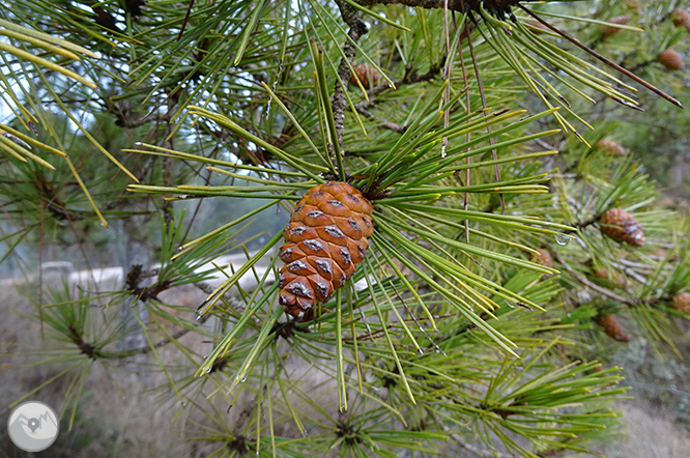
[request] camera to the brown pine cone at (322, 246) distance pls
Report lengths in cm.
[reply] 22.0
[request] Okay, and how long is the brown pine cone at (322, 246)? Report lengths in cm.
[reply] 7.2
[request] width of the brown pine cone at (322, 246)? Report lengths in cm.
[reply] 4.2
